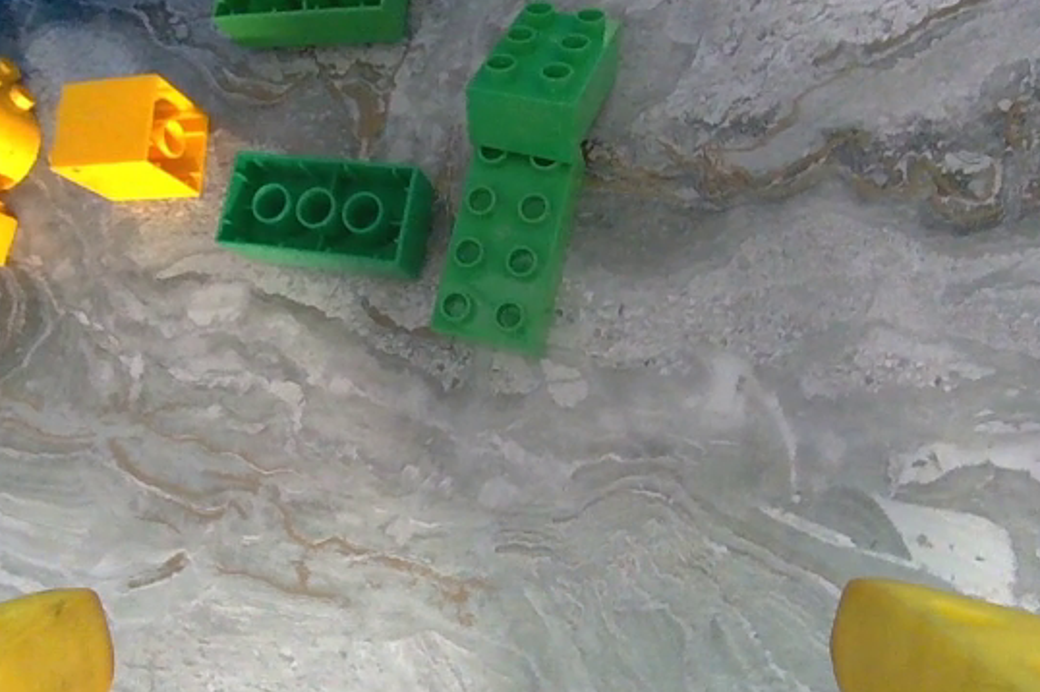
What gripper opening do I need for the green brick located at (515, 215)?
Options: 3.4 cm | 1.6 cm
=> 3.4 cm
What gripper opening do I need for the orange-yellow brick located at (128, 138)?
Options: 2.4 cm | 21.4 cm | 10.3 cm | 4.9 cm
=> 4.9 cm
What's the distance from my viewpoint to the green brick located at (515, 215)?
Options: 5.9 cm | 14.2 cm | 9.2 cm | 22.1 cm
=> 22.1 cm
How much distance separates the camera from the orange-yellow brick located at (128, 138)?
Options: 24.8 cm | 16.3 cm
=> 24.8 cm
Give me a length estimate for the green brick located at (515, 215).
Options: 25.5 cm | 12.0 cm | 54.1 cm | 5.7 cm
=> 5.7 cm
